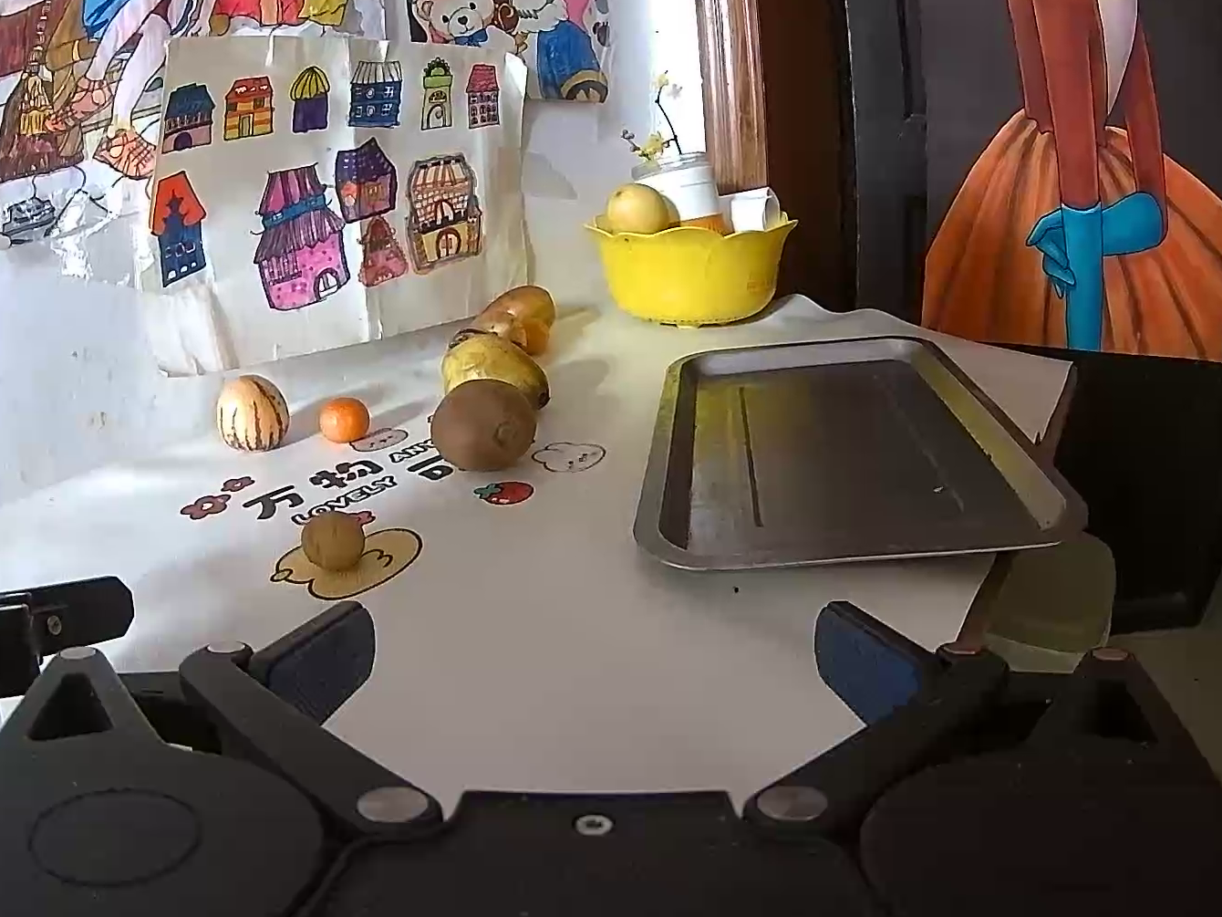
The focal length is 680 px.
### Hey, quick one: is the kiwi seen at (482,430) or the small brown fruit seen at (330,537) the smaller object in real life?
The small brown fruit.

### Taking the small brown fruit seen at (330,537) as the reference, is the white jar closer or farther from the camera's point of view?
Farther.

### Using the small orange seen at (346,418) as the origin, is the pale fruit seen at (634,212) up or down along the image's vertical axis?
Up.

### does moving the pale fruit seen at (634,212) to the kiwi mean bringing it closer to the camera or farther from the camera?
Closer.

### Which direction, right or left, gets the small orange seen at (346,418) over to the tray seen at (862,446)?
Right.

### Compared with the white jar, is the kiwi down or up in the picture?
Down.

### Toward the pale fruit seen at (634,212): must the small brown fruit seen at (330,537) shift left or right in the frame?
Right.

